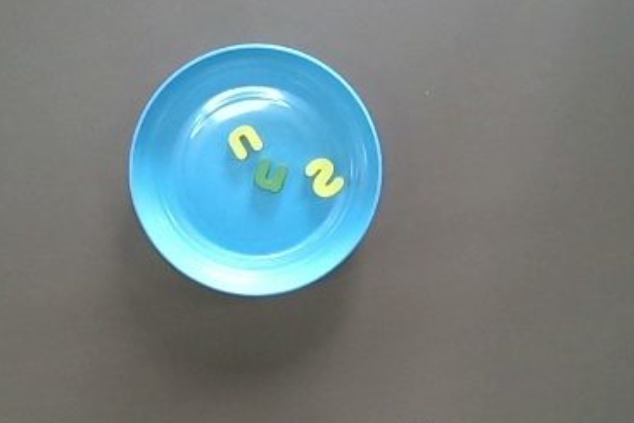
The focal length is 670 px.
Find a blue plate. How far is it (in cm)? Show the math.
Pixel: (256, 208)
Edges: (167, 81), (344, 258)
Size in the image = √((344 − 167)² + (258 − 81)²) = 250 px
Physical size ≈ 19.7 cm
Distance from the camera = focal length × physical size ÷ size in the image = 670 × 19.7 ÷ 250 = 52.8 cm
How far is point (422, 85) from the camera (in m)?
0.55
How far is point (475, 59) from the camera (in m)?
0.54
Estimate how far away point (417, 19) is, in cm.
54.0
